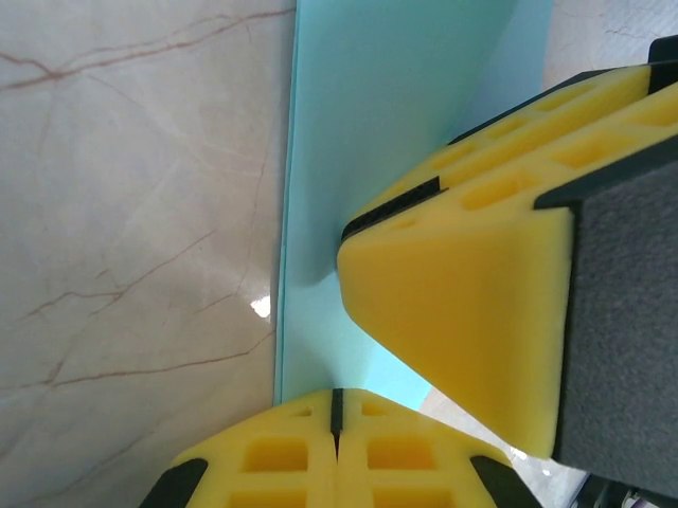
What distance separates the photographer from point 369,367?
0.331ft

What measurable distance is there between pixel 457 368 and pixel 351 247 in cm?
2.5

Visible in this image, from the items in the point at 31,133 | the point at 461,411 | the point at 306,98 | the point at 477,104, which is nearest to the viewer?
the point at 31,133

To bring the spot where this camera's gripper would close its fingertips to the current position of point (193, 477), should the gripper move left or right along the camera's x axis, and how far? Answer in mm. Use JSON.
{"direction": "left", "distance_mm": 21}

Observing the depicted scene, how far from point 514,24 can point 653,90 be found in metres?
0.051

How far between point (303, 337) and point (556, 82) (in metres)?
0.118

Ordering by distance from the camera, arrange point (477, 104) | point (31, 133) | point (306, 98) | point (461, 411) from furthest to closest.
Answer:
point (461, 411)
point (477, 104)
point (306, 98)
point (31, 133)

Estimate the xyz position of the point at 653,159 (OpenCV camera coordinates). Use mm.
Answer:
(32, -10, 41)

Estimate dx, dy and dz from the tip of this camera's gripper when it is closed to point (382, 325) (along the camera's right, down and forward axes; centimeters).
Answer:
(0.7, -2.4, -2.5)

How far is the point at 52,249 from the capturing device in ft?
0.174

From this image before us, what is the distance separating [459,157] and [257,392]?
2.53 inches

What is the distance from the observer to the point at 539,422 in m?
0.051

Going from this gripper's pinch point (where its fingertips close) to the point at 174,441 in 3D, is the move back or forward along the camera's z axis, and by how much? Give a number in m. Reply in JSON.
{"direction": "back", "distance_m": 0.022}

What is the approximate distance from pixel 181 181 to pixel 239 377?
0.121 feet

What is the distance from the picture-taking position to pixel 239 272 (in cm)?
7.2

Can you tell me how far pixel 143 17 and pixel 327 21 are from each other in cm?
3.2

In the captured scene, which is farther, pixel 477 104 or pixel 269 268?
pixel 477 104

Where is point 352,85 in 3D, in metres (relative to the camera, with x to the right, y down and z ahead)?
(0.004, -0.033, 0.079)

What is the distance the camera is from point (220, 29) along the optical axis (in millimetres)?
61

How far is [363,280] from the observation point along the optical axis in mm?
68

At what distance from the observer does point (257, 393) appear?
80 millimetres

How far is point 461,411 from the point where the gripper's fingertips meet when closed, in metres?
0.064

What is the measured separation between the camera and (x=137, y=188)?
58mm

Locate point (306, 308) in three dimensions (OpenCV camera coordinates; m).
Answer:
(-0.005, 0.011, 0.084)

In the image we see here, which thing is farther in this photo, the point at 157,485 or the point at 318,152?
the point at 318,152

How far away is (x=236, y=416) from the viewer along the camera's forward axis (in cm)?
7.8

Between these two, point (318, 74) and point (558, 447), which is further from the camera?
point (318, 74)
